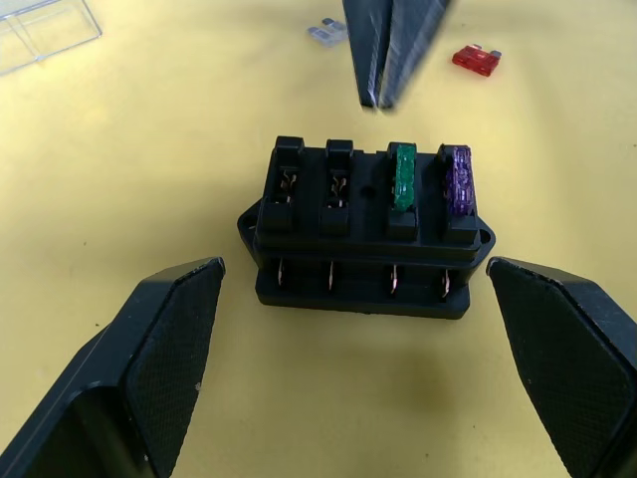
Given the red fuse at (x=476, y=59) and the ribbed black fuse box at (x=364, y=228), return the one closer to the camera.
ribbed black fuse box
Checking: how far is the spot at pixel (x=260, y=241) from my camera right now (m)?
0.106
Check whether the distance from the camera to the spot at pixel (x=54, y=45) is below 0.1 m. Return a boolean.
False
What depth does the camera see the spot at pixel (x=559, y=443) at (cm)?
7.3
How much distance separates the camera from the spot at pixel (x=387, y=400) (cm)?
10.4
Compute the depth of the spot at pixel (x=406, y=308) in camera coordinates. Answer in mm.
112
